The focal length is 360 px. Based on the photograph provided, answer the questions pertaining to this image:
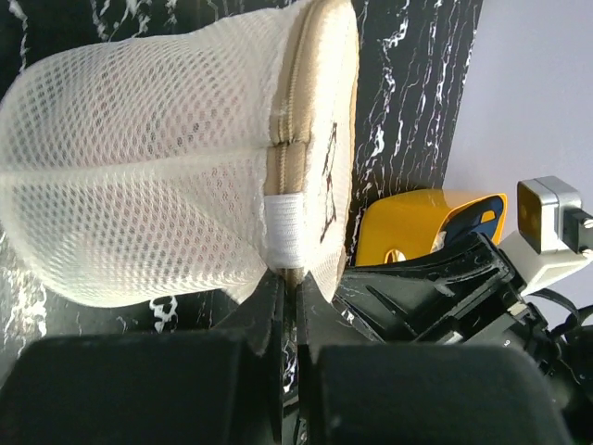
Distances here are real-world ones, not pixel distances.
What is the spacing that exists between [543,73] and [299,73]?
2.306 feet

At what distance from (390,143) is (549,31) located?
14.97 inches

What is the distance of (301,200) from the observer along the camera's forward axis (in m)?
0.115

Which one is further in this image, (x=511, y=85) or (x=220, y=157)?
(x=511, y=85)

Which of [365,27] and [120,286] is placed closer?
[120,286]

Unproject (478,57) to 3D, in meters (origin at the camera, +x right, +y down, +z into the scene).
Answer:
(0.338, -0.315, 0.670)

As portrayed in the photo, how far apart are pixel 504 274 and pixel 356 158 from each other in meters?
0.278

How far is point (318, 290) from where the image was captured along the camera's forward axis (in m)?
0.113

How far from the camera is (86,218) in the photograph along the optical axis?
156 mm

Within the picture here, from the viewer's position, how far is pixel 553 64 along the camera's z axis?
24.24 inches

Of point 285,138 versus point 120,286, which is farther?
point 120,286

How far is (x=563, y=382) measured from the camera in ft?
0.774

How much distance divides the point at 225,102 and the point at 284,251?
6.0 centimetres

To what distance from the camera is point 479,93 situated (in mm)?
694

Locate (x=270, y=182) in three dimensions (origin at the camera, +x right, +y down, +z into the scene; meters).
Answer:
(-0.009, -0.014, 0.116)

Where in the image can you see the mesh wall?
[138,167]

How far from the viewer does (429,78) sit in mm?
560

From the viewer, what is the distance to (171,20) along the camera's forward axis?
0.859 ft
